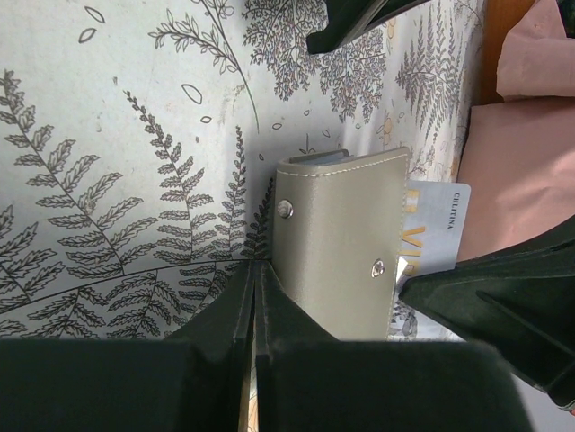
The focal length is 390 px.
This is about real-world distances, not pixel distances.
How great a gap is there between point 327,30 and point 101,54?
0.063 m

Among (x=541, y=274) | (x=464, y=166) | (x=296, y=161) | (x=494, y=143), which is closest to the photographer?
(x=296, y=161)

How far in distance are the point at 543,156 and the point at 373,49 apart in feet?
0.720

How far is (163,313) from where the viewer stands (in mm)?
121

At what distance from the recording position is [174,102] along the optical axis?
0.362ft

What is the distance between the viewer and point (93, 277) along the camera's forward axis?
9.8 centimetres

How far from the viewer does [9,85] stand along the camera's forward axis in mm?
76

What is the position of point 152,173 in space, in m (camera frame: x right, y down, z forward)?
(-0.039, -0.012, 0.108)

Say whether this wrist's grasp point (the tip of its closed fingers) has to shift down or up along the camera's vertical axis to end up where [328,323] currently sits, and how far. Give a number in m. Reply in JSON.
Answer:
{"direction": "down", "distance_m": 0.023}

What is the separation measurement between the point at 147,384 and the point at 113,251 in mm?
80

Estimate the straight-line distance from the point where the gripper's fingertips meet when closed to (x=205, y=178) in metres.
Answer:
0.043

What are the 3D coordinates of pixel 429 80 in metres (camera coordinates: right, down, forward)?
(0.102, -0.098, 0.288)

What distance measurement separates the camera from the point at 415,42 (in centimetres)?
25.3

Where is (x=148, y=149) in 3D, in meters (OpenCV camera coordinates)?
(-0.039, -0.018, 0.106)

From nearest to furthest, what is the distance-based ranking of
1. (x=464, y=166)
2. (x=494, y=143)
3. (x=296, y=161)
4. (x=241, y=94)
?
(x=241, y=94) < (x=296, y=161) < (x=494, y=143) < (x=464, y=166)

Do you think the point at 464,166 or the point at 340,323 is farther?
the point at 464,166

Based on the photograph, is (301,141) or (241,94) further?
(301,141)

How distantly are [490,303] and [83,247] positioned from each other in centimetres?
18.4

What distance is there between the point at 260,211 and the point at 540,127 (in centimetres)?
30.8

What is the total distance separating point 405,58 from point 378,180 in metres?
0.124

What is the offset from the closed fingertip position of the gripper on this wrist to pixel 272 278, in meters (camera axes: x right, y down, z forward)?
(0.007, -0.001, -0.027)

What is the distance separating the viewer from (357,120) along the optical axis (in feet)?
0.675

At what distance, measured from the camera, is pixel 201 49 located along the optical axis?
11.5 cm

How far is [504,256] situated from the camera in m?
0.199

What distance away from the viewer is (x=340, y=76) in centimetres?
18.4

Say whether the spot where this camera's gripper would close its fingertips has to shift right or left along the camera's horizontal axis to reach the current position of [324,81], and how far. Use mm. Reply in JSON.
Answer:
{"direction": "right", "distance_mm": 29}

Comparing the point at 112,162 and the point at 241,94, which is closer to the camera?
the point at 112,162
